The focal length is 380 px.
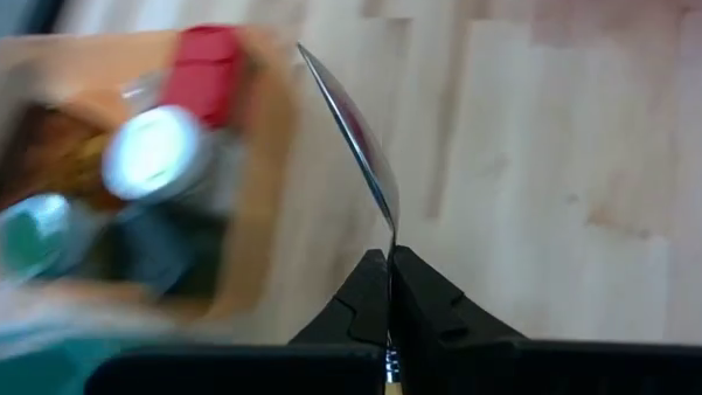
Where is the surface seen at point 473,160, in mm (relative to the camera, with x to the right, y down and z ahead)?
(82, -25, 254)

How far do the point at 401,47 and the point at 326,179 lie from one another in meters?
0.116

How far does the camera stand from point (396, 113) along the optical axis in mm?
275

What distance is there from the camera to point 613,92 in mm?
245

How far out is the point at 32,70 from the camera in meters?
0.325

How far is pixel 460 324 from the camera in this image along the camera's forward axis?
64 millimetres

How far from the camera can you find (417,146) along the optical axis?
0.265m

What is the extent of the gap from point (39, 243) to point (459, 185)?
0.238 m

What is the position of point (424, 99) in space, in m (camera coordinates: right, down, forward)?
(0.053, -0.070, 0.273)

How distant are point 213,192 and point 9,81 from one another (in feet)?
0.858

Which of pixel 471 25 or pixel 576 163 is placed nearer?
pixel 576 163

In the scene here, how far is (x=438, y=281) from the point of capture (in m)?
0.083

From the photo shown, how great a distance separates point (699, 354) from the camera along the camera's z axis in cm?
3.5

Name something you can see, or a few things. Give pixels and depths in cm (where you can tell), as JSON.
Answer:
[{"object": "white-capped jar", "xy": [152, 153], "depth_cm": 18.0}, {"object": "spoon", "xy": [356, 131]}, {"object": "red-lidded box", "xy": [208, 60], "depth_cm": 21.8}]

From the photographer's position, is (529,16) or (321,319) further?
(529,16)

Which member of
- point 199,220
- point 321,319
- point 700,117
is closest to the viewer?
point 321,319

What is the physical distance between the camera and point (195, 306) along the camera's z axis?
202 millimetres

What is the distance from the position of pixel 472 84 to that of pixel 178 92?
0.194 meters
